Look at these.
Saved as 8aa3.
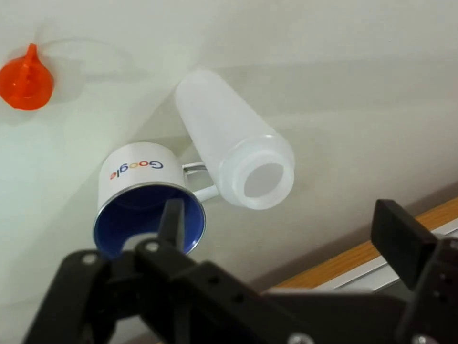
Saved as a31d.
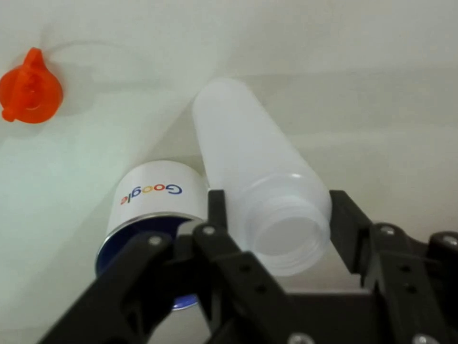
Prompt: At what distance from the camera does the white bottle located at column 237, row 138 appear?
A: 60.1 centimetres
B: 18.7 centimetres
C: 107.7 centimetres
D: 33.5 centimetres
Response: B

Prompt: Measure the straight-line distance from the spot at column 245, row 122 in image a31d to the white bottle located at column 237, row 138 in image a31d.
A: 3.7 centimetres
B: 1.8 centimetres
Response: B

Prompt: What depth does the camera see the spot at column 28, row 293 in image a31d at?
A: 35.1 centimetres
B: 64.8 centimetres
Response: A

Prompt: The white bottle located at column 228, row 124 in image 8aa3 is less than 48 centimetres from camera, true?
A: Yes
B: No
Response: A

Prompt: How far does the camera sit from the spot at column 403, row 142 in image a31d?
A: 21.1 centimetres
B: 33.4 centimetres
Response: B

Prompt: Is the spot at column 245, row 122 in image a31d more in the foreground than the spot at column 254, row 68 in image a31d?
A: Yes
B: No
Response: A

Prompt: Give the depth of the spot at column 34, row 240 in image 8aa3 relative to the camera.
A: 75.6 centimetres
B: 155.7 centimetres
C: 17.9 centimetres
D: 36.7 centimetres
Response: D

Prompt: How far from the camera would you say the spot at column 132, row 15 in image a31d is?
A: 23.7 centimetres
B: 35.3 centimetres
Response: A

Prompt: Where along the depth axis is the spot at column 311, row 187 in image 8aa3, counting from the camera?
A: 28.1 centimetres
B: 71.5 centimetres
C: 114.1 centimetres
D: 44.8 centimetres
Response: D

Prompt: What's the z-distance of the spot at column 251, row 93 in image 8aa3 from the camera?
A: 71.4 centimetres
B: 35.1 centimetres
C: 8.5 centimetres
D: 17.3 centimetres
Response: B

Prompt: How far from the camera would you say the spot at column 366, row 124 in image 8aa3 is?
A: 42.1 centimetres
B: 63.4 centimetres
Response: A

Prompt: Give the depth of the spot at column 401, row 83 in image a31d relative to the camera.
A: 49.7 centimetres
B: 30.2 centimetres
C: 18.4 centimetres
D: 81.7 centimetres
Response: B

